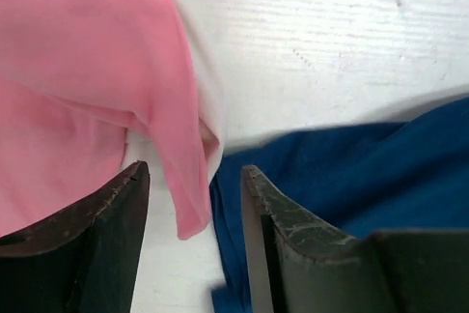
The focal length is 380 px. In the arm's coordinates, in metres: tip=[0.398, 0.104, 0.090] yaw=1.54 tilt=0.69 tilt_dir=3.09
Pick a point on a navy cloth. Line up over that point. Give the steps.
Navy cloth: pixel (444, 169)
Where the gripper would land: (196, 142)
Error right in the image ≈ 0.149 m
Error up in the image ≈ -0.020 m
Image right, in the arm's axes = (cos(yaw), sin(yaw)) = (cos(1.54), sin(1.54)) = (0.031, 1.000)
Image up, in the arm's axes = (-sin(yaw), cos(yaw)) = (-1.000, 0.031)
Move = error right · image right + error up · image up = 0.149 · (0.031, 1.000) + (-0.020) · (-1.000, 0.031) = (0.025, 0.148) m
Target = tip + move = (0.398, 0.104) + (0.025, 0.148) = (0.423, 0.252) m
Distance to move = √(0.025² + 0.148²) = 0.150 m
Already lined up (within 0.02 m)? 0.150 ≥ 0.02, so no
